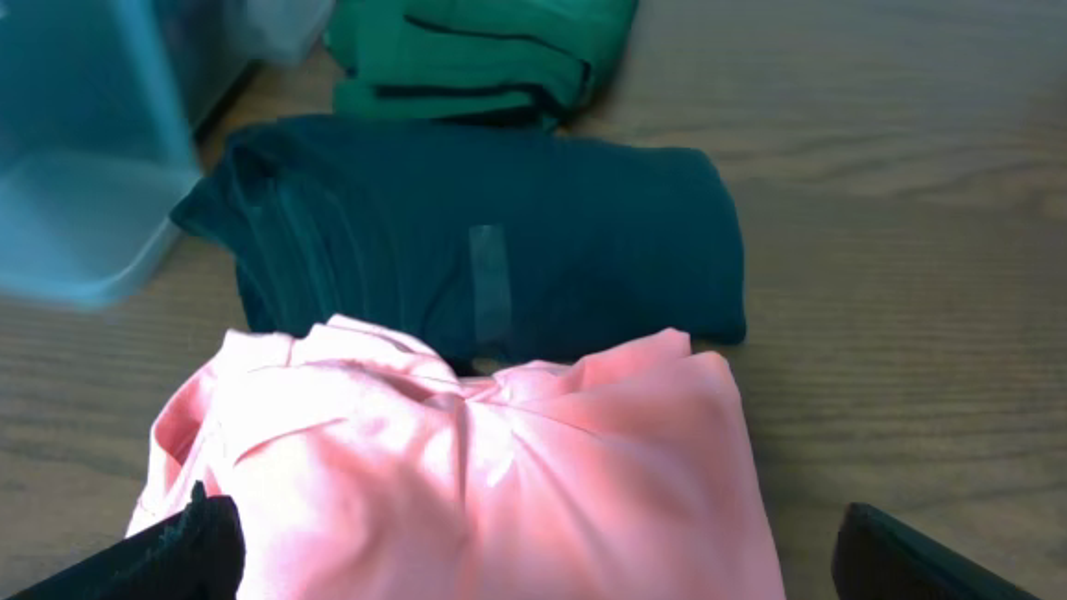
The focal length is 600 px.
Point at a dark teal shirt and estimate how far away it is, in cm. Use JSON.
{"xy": [490, 242], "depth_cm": 22.0}
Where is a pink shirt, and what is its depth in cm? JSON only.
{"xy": [490, 482], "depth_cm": 16.5}
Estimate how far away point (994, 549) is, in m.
0.20
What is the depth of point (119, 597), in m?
0.07
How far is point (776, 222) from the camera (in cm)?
28.4
